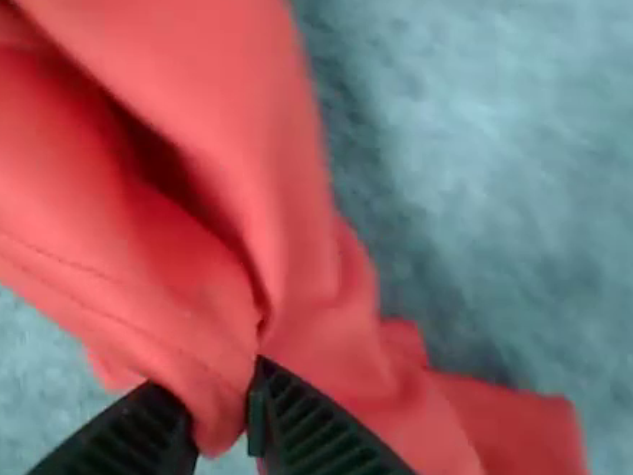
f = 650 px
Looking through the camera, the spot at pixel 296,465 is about 4 inches away.
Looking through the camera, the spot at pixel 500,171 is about 8 inches away.
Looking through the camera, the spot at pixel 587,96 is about 8 inches away.
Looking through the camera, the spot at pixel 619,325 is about 9 inches away.
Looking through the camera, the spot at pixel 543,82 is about 8 inches away.
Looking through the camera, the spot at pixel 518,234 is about 8 inches away.
